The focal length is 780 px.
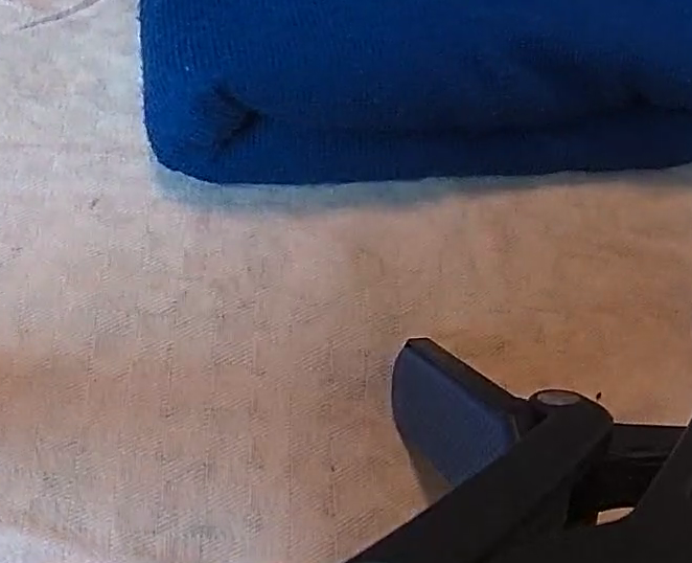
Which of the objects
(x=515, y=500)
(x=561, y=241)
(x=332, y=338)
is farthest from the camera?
(x=561, y=241)

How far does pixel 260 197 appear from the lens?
179 mm

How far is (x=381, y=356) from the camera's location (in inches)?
6.48

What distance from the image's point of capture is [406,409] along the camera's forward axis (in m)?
0.150

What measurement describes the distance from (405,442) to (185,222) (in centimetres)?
6.8

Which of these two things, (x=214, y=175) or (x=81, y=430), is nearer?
(x=81, y=430)

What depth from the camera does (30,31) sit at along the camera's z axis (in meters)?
0.191

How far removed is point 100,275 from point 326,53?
6.8cm

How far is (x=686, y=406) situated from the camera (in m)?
0.174

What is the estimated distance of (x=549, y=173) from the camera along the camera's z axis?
0.201 m

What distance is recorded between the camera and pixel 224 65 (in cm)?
15.9

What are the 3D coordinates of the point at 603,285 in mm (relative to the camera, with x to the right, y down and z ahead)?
(64, 2, 187)

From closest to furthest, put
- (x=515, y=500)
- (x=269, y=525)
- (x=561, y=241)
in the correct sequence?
1. (x=515, y=500)
2. (x=269, y=525)
3. (x=561, y=241)

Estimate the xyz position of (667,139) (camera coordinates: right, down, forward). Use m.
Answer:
(0.093, -0.036, 0.207)

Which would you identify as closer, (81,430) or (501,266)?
(81,430)

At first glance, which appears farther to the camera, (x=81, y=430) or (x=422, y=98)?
(x=422, y=98)

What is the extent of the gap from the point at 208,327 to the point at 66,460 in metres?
0.040

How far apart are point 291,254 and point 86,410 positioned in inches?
2.22

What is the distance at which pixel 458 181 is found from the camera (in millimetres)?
194

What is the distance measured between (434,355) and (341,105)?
5.9cm

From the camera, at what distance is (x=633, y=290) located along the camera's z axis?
7.41 inches

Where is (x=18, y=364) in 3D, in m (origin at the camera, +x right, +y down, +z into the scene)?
(-0.063, 0.018, 0.144)

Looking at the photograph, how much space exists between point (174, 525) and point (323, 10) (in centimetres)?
11.4
